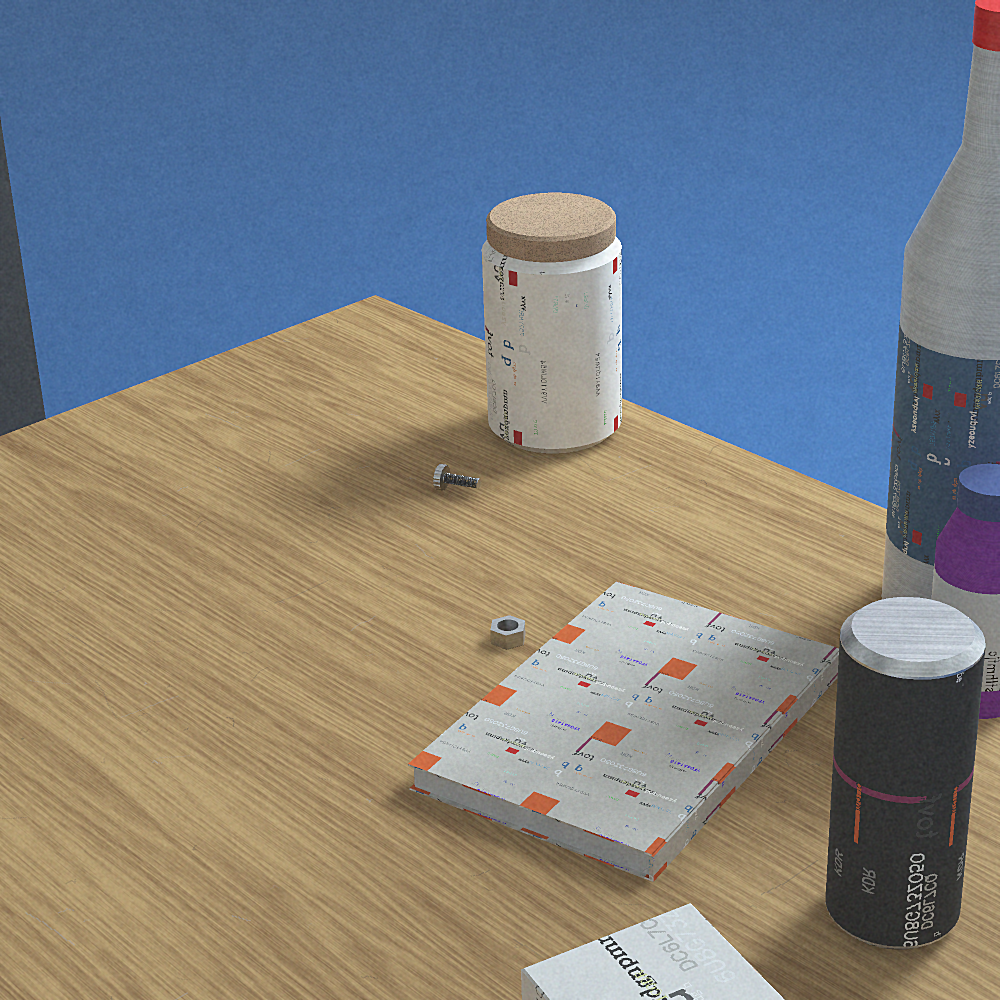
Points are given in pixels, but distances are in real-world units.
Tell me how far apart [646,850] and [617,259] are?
411mm

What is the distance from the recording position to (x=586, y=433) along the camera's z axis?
3.900 ft

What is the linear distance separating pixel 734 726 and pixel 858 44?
3.563 m

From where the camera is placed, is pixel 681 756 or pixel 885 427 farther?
pixel 885 427

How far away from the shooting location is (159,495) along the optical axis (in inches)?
45.95

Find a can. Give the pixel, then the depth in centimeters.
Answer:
[903, 770], 77.3 centimeters

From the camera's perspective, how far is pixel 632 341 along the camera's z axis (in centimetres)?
303.0

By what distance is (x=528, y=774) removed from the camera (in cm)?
90.3

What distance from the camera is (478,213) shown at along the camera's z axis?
3.503m

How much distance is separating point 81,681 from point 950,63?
136.38 inches

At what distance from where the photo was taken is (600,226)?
1144 millimetres

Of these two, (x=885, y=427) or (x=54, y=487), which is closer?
(x=54, y=487)

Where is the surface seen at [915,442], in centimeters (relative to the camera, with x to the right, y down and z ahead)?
(19.4, -2.7, 97.6)

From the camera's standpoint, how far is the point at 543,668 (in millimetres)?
976

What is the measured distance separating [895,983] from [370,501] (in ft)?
1.495

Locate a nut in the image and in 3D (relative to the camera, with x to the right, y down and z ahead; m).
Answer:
[508, 632], at (0.004, 0.064, 1.015)

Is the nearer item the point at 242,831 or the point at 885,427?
the point at 242,831

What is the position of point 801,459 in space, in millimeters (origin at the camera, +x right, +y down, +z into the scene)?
(388, -52, 2692)

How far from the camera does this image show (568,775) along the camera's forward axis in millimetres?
902
